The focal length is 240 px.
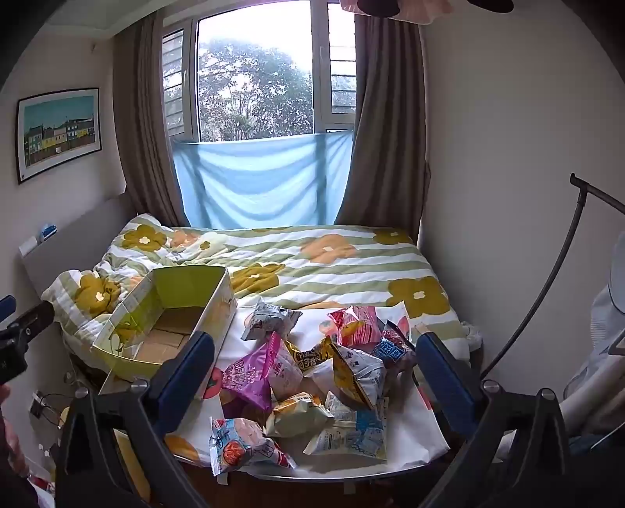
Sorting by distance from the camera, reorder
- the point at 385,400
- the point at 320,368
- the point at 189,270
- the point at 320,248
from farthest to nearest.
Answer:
the point at 320,248, the point at 189,270, the point at 320,368, the point at 385,400

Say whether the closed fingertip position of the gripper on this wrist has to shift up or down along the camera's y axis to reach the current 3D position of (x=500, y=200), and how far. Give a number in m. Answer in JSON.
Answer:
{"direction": "up", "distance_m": 0.262}

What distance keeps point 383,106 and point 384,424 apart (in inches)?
53.75

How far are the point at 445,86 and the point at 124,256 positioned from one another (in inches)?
73.12

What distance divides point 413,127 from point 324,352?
125.3 cm

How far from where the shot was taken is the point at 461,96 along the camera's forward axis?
671mm

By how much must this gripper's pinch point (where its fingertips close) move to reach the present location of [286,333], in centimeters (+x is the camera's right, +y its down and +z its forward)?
(-5.4, 10.6, 35.5)

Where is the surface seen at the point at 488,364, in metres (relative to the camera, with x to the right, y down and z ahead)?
(0.661, 0.369, 0.656)

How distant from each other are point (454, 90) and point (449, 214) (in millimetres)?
623

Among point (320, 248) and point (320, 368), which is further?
point (320, 248)

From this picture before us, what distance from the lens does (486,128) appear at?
588 millimetres

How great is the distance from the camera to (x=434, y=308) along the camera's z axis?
0.78 m

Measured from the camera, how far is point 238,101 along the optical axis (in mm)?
1225

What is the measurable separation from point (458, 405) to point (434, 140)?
4.481 feet

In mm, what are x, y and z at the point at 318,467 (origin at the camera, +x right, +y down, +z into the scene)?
(9, 294, 256)

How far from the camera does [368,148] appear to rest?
4.080ft

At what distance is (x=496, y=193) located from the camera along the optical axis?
62.9 cm

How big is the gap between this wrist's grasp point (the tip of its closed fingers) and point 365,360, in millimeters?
244

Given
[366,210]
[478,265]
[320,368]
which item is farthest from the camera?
[366,210]

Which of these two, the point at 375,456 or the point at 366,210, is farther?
the point at 366,210

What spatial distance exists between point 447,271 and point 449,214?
287 millimetres

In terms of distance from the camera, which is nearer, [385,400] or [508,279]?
[385,400]

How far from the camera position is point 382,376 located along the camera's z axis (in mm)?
327

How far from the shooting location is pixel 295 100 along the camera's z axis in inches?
48.56

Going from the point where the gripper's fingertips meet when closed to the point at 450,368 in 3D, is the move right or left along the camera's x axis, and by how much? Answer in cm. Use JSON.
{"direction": "right", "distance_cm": 5.8}

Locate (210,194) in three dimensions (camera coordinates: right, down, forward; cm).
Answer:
(-73.1, -50.9, 155.4)

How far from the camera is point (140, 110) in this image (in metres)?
0.98
